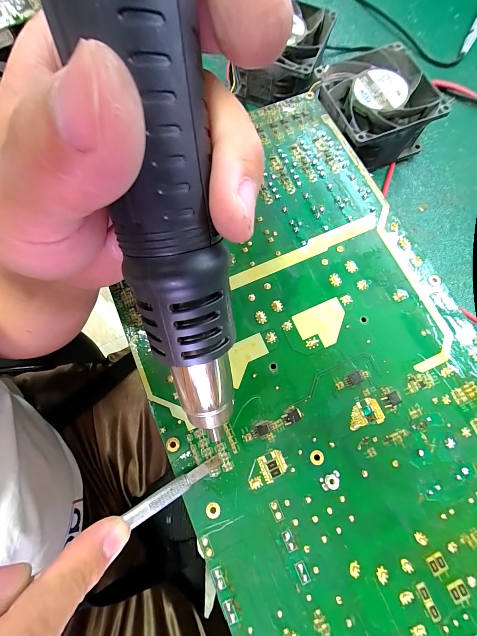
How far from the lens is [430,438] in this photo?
5.82 inches

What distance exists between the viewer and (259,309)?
0.166 m

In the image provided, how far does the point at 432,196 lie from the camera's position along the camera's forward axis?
0.759ft

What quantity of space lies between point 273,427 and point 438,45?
0.416 meters

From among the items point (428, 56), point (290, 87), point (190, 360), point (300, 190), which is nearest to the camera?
point (190, 360)

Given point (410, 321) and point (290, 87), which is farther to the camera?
point (290, 87)

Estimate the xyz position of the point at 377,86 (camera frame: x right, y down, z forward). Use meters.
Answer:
(0.110, -0.183, 0.208)

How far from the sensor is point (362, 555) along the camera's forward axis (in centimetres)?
13.6

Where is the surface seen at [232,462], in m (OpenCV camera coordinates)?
(-0.003, 0.080, 0.145)

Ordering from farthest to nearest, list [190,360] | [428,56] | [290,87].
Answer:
[428,56], [290,87], [190,360]

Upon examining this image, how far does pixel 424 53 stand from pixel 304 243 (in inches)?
11.39

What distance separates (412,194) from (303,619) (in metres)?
0.301

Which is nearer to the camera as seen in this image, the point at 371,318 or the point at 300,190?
the point at 371,318

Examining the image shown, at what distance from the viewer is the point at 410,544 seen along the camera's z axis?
0.137m

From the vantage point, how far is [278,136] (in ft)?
0.652

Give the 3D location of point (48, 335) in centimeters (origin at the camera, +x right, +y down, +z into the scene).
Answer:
(-15.0, 1.4, 20.8)

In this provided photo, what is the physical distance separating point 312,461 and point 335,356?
0.061 meters

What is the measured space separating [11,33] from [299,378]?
36.5cm

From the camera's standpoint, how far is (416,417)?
0.151 metres

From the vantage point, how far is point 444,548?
13.6cm

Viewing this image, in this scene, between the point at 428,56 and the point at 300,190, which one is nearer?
the point at 300,190

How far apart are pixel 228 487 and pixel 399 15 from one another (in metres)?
0.479

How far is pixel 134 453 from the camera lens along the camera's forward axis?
369mm
